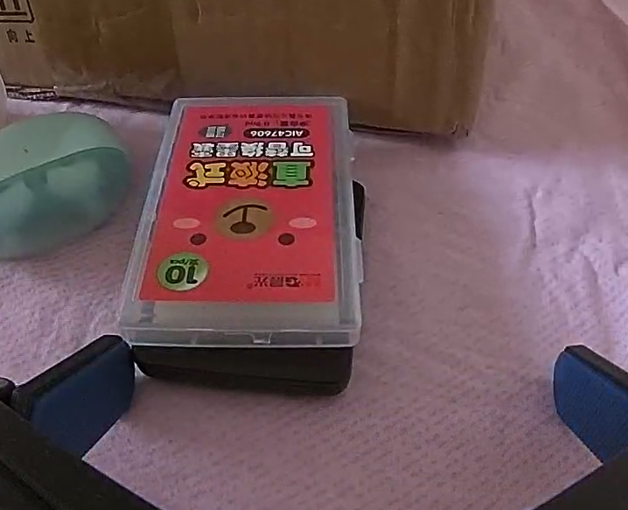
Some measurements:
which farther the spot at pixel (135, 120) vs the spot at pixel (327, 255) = the spot at pixel (135, 120)
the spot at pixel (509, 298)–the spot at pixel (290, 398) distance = 0.06 meters
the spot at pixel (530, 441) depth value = 0.14 meters
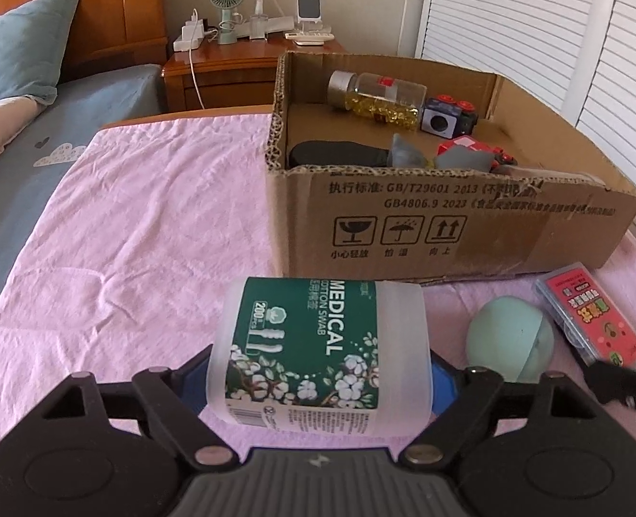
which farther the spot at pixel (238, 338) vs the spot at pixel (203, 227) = the spot at pixel (203, 227)
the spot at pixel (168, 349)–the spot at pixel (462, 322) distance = 0.16 meters
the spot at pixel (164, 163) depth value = 0.28 meters
